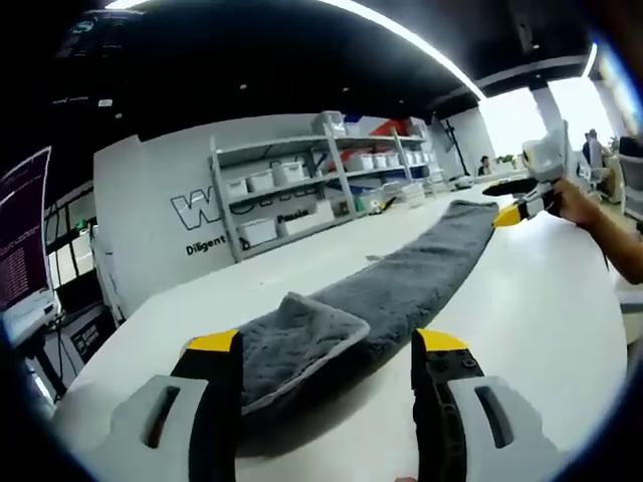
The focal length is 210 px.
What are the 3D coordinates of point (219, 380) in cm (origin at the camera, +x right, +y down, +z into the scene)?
(-4.2, 5.5, 6.3)

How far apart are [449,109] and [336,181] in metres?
4.638

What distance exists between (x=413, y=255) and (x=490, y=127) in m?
6.379

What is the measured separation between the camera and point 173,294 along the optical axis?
612mm

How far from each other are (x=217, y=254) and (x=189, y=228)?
492 millimetres

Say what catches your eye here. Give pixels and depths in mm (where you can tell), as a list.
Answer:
- white table (522, 301)
- long grey towel (397, 286): 241 mm
- monitor (21, 251)

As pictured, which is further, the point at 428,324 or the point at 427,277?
the point at 427,277

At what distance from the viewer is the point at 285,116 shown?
3.021 m

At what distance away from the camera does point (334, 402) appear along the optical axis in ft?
0.361

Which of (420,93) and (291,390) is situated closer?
(291,390)

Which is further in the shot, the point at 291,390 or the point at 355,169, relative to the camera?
the point at 355,169

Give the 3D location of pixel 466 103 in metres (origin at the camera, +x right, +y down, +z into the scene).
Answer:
(4.090, -3.948, 4.216)

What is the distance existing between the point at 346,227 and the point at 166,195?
2348mm

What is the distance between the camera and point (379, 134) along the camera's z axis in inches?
164.84

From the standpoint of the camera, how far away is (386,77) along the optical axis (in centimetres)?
283.4

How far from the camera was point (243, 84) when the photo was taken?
1.888 meters

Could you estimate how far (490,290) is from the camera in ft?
0.535

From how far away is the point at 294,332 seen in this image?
189 millimetres
